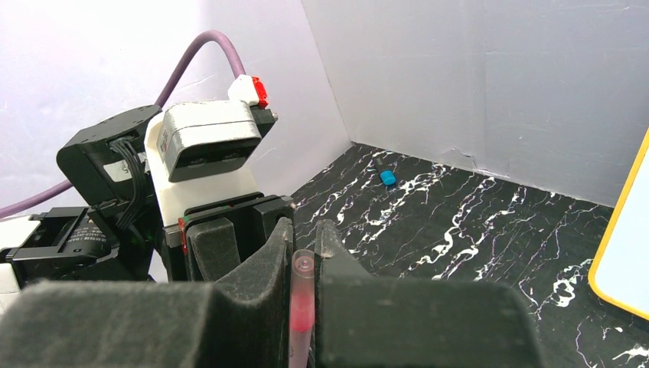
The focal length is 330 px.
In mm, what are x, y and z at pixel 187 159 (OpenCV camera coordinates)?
(-62, -13, 149)

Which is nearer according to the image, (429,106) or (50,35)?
(50,35)

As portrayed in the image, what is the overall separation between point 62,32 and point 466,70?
64.9 centimetres

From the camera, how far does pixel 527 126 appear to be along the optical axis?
531 mm

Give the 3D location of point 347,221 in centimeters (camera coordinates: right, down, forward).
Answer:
(4.4, 6.7, 64.4)

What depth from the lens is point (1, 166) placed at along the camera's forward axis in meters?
0.506

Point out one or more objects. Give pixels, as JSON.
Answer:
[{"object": "bright pink pen cap", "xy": [302, 307]}]

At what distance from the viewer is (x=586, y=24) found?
0.404 metres

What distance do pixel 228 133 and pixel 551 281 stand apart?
0.458 meters

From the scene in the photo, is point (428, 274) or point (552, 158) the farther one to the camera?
point (552, 158)

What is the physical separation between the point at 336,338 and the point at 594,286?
1.548 feet

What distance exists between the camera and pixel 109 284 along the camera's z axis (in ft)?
0.110

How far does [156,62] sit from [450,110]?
0.551m

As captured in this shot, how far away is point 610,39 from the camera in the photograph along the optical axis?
0.396 metres

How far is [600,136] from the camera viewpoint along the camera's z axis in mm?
461

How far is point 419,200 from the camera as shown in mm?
621

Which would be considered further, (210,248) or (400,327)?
(210,248)

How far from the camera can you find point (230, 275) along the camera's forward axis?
0.084m
